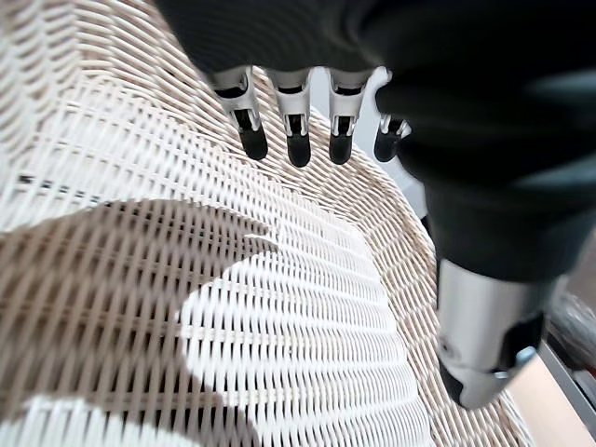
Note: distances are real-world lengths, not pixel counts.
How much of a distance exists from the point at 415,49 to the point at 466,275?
0.044 meters

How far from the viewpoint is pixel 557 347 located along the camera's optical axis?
0.434 metres

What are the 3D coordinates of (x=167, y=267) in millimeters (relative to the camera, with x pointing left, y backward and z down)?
(66, -140, 13)

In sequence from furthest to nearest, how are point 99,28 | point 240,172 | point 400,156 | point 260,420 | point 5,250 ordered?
point 240,172 > point 99,28 > point 260,420 > point 5,250 > point 400,156

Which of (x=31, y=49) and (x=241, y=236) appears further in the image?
(x=241, y=236)

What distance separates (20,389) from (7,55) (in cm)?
11.5

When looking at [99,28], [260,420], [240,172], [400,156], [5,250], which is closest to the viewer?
[400,156]

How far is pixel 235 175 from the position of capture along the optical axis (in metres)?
0.215

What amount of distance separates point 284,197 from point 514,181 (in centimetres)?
20.8

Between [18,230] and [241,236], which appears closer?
[18,230]

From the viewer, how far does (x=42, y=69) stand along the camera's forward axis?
0.418 ft

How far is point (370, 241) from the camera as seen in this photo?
0.319 m

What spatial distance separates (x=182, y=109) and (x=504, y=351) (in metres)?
0.217

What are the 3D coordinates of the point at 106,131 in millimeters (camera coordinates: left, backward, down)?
(105, -155, -58)

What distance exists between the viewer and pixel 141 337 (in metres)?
0.116

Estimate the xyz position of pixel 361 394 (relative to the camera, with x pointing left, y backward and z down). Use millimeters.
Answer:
(-37, -190, 100)

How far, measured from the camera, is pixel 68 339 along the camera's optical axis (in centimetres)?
10.0

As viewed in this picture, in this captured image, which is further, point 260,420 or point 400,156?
point 260,420

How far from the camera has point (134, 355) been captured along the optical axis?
112 millimetres

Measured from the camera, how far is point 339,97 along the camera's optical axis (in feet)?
0.391

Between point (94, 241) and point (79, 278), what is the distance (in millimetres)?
18

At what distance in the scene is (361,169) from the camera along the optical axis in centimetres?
27.7

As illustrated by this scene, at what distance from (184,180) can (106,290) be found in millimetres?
83
